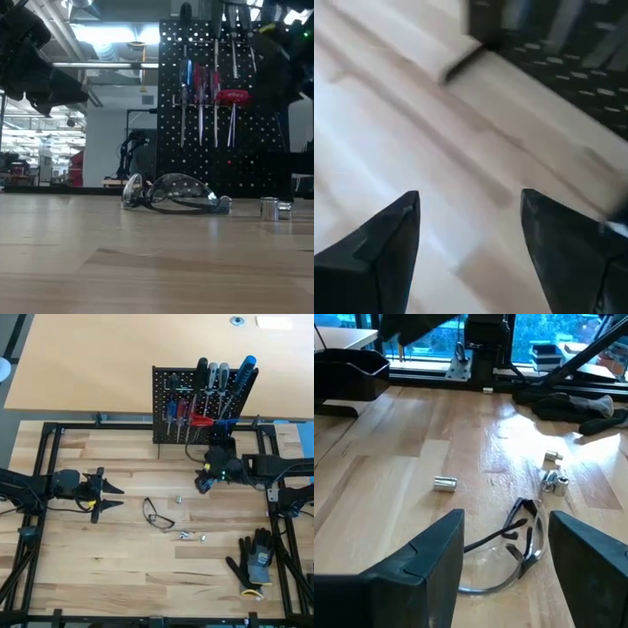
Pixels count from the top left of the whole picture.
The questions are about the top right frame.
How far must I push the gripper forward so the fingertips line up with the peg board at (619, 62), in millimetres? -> 124 mm
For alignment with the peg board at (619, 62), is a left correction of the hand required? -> nope
